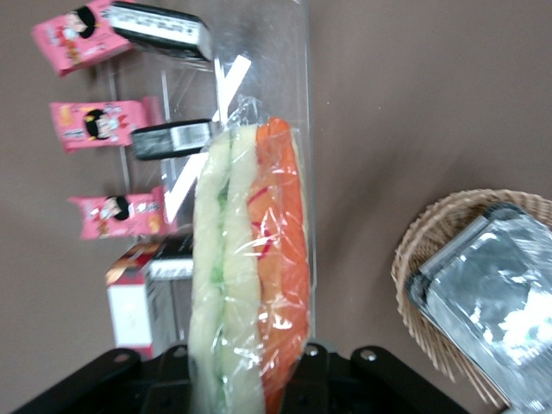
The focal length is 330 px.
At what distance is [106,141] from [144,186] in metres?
0.092

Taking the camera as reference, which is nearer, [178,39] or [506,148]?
[178,39]

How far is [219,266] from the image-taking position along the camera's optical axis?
0.446 feet

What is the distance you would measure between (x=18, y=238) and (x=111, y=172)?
0.584ft

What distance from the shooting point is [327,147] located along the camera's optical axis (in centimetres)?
42.6

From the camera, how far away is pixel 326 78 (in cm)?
40.7

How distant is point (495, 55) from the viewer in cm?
39.3

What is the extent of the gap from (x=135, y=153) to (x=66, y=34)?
173 millimetres

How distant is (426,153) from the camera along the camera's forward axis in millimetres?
422

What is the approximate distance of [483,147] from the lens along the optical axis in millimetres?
417

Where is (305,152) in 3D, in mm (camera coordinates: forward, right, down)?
(427, 33, -71)

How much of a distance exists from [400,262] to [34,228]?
509mm

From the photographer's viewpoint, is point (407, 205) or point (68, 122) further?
point (407, 205)

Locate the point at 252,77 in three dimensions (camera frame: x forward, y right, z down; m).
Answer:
(0.409, -0.034, -0.161)

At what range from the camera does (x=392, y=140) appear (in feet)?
1.378

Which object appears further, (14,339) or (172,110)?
(14,339)

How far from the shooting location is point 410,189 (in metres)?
0.433

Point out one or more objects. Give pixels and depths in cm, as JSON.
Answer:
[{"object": "sandwich", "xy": [251, 268], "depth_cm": 13.5}]
